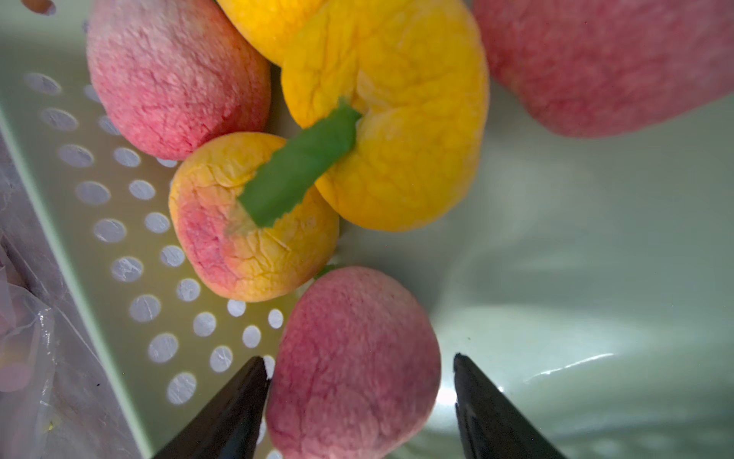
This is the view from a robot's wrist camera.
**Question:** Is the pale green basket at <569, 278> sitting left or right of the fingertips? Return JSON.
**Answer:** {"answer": "right"}

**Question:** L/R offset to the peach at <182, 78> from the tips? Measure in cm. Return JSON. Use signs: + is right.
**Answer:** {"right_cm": -6.1}

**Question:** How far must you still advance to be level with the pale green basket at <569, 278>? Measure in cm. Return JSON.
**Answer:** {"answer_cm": 1.8}

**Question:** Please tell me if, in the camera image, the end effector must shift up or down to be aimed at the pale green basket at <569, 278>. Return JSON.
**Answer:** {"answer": "up"}

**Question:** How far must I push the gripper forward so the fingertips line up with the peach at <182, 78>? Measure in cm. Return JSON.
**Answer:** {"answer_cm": 3.5}

